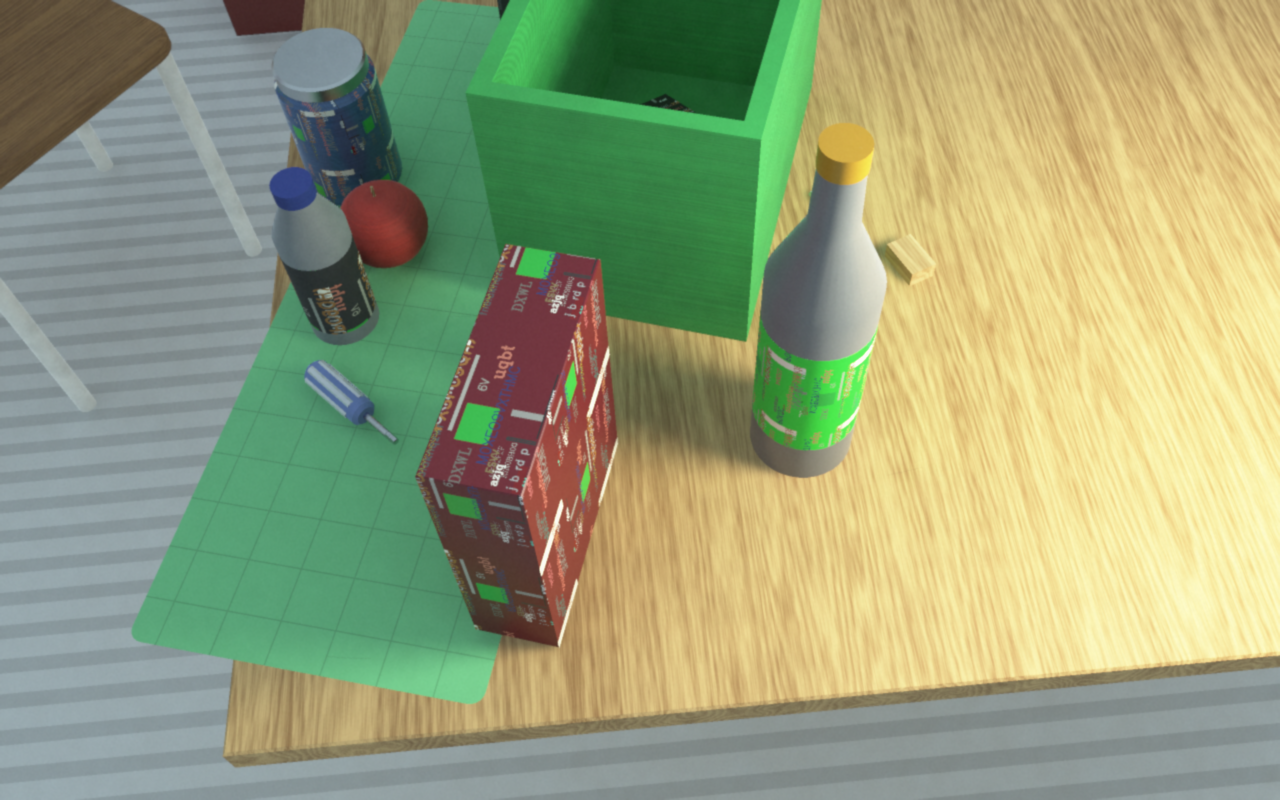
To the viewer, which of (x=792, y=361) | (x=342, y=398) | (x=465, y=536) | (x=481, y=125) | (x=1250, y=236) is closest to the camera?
(x=465, y=536)

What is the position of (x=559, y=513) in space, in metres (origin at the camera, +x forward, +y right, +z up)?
(0.714, -0.049, -0.070)

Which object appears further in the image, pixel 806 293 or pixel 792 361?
pixel 792 361

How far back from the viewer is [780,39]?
0.79 metres

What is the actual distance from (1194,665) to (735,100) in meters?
0.61

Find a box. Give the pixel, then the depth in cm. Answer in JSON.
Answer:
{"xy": [525, 444], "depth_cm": 63.0}

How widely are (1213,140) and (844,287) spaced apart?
0.54 m

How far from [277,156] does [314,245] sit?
4.665 ft

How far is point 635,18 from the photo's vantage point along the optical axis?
105.2 cm

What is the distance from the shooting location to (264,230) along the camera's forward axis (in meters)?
2.06

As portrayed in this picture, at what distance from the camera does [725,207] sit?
0.80m

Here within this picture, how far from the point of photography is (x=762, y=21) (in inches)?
40.12

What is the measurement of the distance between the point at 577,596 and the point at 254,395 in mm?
312

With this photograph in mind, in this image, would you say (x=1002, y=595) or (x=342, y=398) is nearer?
(x=1002, y=595)

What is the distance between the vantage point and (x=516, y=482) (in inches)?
24.29

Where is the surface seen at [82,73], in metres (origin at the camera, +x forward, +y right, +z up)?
(1.610, -0.770, 0.451)

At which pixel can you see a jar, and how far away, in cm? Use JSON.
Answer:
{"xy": [335, 111], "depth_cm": 92.4}

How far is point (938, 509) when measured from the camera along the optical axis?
841 mm

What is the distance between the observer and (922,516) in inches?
32.99
